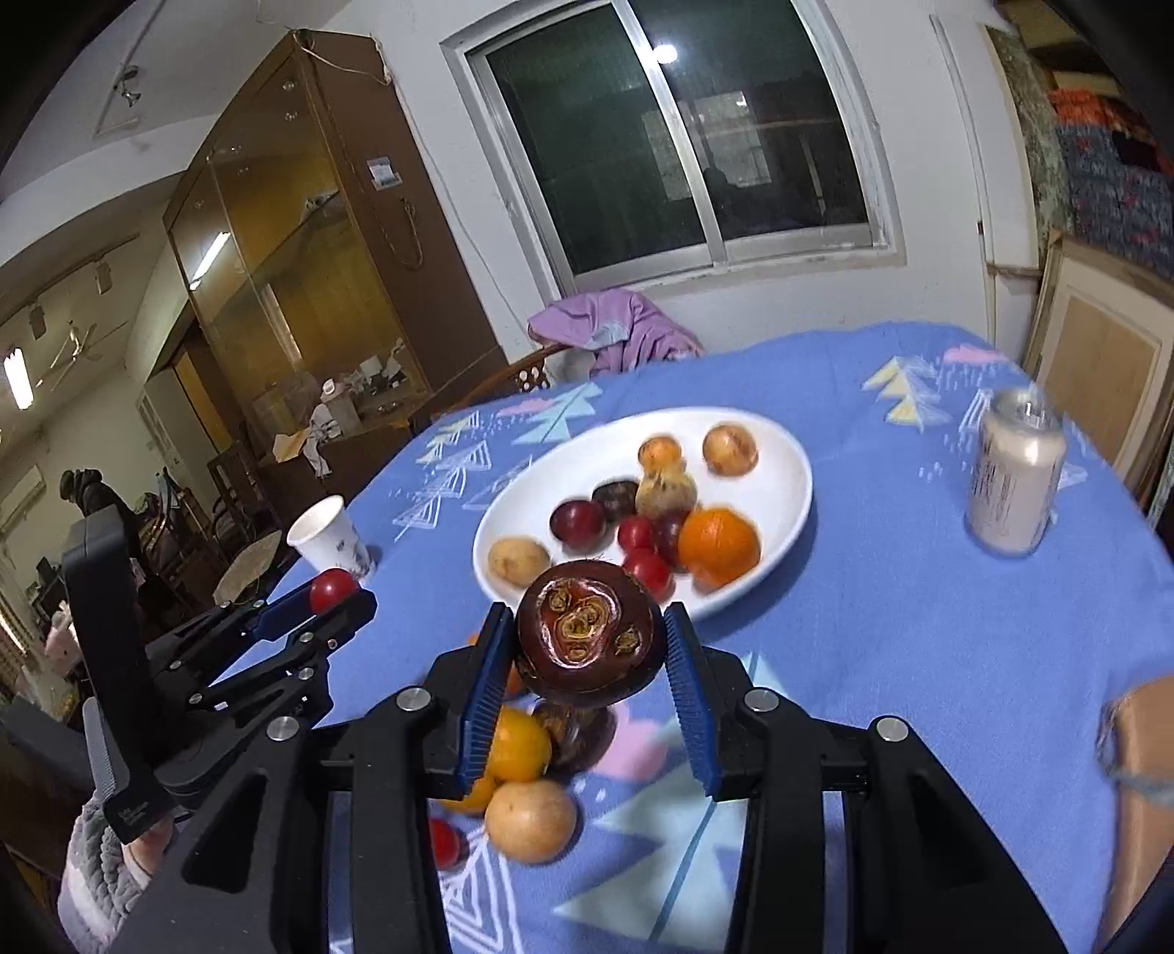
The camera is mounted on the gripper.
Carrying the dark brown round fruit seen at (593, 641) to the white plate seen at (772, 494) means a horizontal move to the right in the frame.
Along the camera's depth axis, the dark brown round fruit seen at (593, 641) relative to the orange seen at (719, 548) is closer.
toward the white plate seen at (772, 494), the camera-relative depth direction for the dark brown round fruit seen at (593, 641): farther
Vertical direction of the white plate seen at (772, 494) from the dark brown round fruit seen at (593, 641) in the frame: up
